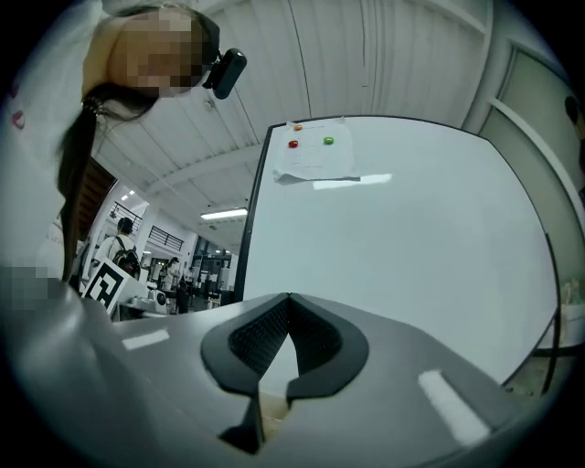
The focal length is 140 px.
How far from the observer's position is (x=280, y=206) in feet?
0.89

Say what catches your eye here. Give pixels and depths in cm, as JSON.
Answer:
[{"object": "whiteboard", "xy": [410, 228], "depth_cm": 20.1}]

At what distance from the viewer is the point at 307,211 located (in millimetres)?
254

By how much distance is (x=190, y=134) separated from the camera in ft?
3.85

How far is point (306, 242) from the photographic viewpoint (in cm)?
23.1

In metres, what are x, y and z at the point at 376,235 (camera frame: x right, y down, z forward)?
(0.139, 0.007, 0.211)

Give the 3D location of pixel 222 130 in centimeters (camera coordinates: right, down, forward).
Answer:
(-76.3, -109.2, 119.6)

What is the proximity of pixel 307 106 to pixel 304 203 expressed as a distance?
52.60 inches

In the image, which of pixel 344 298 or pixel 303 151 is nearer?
pixel 344 298

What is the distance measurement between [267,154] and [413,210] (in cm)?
37.1

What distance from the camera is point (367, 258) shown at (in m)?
0.20

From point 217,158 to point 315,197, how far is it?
176.5 centimetres

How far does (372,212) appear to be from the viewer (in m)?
0.23

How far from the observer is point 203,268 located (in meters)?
3.05

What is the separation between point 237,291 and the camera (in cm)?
21.8

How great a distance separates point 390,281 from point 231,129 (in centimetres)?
174.8

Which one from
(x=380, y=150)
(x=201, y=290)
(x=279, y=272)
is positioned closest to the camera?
(x=279, y=272)

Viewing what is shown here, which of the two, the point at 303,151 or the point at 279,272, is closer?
the point at 279,272
